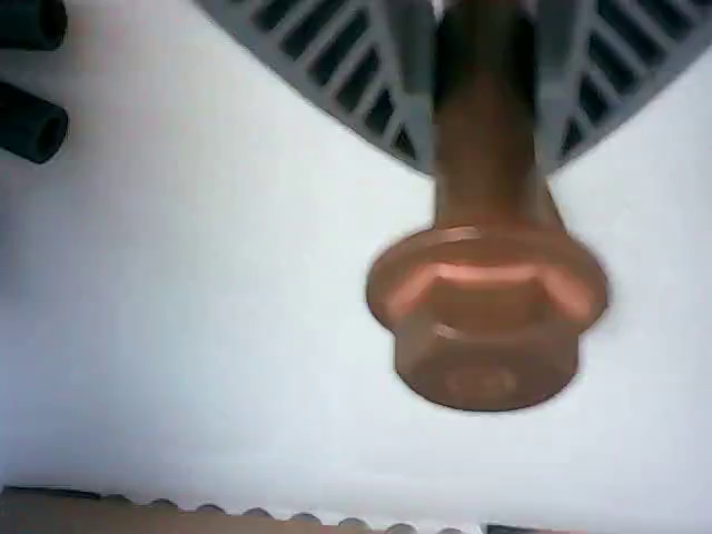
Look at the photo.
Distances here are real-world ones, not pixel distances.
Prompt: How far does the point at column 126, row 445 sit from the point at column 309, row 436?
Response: I'd say 106 mm.

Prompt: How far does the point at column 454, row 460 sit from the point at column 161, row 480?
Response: I'd say 171 mm.

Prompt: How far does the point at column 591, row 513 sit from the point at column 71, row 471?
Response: I'd say 304 mm.

